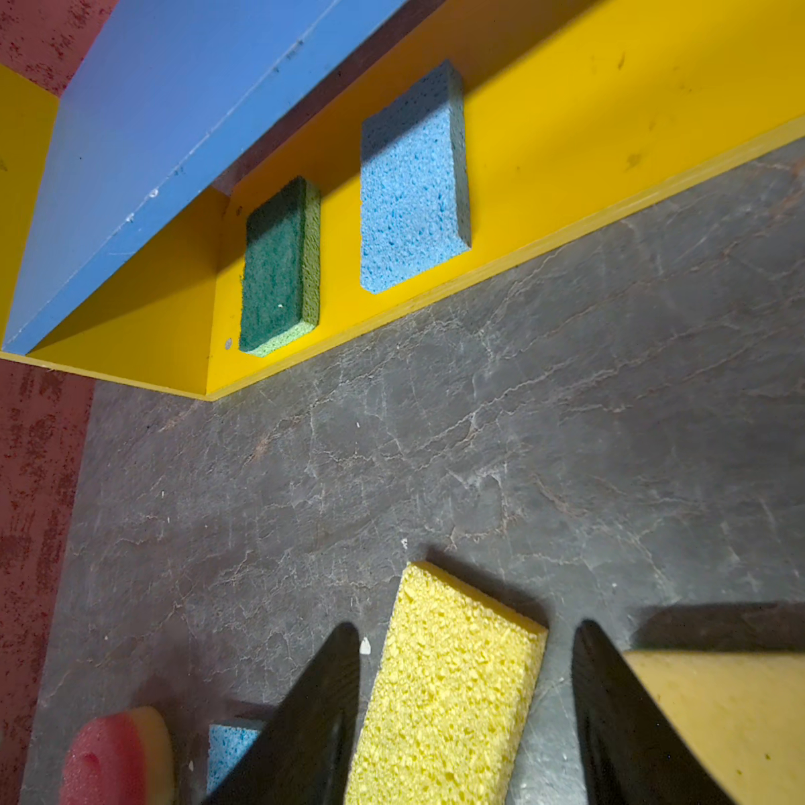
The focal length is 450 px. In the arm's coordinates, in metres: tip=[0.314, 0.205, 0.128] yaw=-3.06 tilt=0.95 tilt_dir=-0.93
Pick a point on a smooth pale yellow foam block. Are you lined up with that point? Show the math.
Smooth pale yellow foam block: pixel (803, 728)
Going straight down, the gripper lands at: (623, 593)
Error right in the picture ≈ 0.055 m
Error up in the picture ≈ -0.030 m
Picture right, in the arm's axes = (cos(yaw), sin(yaw)) = (cos(-3.06), sin(-3.06)) = (-0.997, -0.082)
Picture up, in the arm's axes = (-sin(yaw), cos(yaw)) = (0.082, -0.997)
Move = error right × picture right + error up × picture up = 0.055 × (-0.997, -0.082) + (-0.030) × (0.082, -0.997) = (-0.057, 0.025) m
New position = tip + move = (0.314, 0.205) + (-0.057, 0.025) = (0.257, 0.230) m
Distance to move = √((-0.057)² + 0.025²) = 0.062 m
Lined up (within 0.02 m)? 0.062 ≥ 0.02, so no
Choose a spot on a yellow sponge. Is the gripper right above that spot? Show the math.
Yellow sponge: pixel (463, 649)
Going straight down, the gripper lands at: (623, 593)
Error right in the picture ≈ -0.067 m
Error up in the picture ≈ -0.025 m
Picture right, in the arm's axes = (cos(yaw), sin(yaw)) = (cos(-3.06), sin(-3.06)) = (-0.997, -0.082)
Picture up, in the arm's axes = (-sin(yaw), cos(yaw)) = (0.082, -0.997)
Move = error right × picture right + error up × picture up = -0.067 × (-0.997, -0.082) + (-0.025) × (0.082, -0.997) = (0.065, 0.030) m
New position = tip + move = (0.314, 0.205) + (0.065, 0.030) = (0.379, 0.235) m
Distance to move = √(0.065² + 0.030²) = 0.072 m
Lined up (within 0.02 m)? 0.072 ≥ 0.02, so no
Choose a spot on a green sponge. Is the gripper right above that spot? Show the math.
Green sponge: pixel (280, 275)
Going straight down, the gripper lands at: (623, 593)
Error right in the picture ≈ -0.209 m
Error up in the picture ≈ 0.190 m
Picture right, in the arm's axes = (cos(yaw), sin(yaw)) = (cos(-3.06), sin(-3.06)) = (-0.997, -0.082)
Picture up, in the arm's axes = (-sin(yaw), cos(yaw)) = (0.082, -0.997)
Move = error right × picture right + error up × picture up = -0.209 × (-0.997, -0.082) + 0.190 × (0.082, -0.997) = (0.224, -0.172) m
New position = tip + move = (0.314, 0.205) + (0.224, -0.172) = (0.538, 0.033) m
Distance to move = √(0.224² + (-0.172)²) = 0.282 m
Lined up (within 0.02 m)? 0.282 ≥ 0.02, so no
